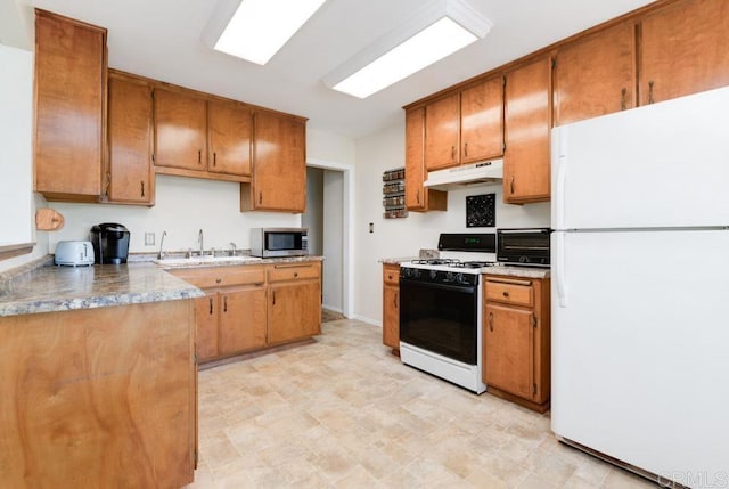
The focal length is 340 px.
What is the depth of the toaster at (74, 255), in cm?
236.3
